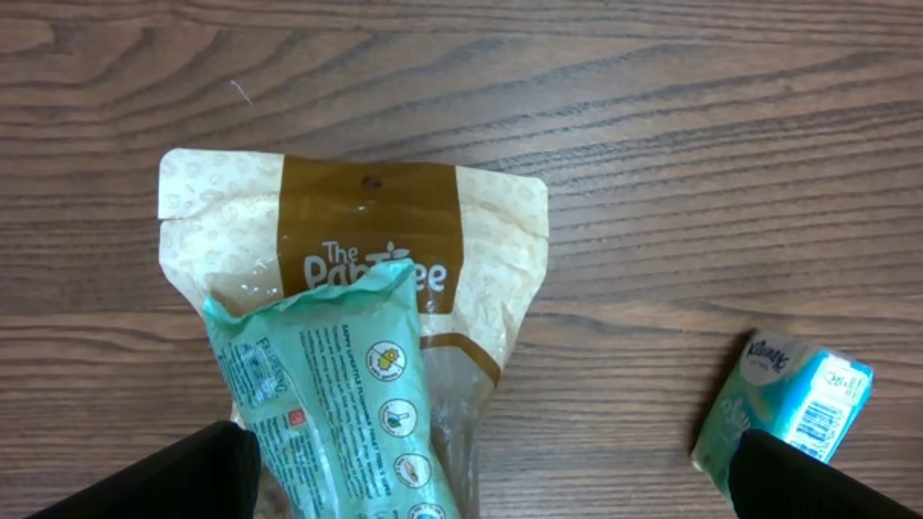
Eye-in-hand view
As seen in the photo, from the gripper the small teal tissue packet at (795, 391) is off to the right.
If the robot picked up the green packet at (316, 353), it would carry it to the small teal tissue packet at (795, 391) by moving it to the right in the frame.
